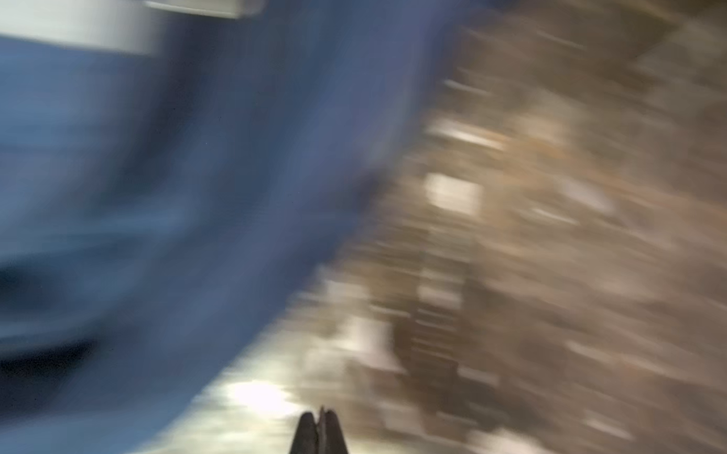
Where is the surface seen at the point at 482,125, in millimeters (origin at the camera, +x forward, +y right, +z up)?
(128, 40, 33)

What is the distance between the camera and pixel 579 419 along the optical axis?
0.418ft

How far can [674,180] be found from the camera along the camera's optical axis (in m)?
0.126

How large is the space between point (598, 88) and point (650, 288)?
62 millimetres

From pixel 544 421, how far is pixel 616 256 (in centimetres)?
5.5

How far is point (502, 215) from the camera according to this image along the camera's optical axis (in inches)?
5.03

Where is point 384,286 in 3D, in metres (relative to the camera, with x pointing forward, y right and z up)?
(0.128, 0.006, -0.019)

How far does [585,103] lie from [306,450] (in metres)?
0.129

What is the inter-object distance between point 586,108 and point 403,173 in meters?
0.063

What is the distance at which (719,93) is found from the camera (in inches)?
4.96

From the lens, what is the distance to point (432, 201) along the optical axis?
0.420ft

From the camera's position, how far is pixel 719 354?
12.6 centimetres

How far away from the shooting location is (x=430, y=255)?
128 millimetres

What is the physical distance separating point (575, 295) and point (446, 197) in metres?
0.050

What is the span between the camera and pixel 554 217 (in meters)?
0.127

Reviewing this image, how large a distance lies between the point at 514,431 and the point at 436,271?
54 mm

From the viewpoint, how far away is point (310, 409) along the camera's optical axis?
5.07 inches

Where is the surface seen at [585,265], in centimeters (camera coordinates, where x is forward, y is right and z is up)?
(12.7, 7.1, -1.1)
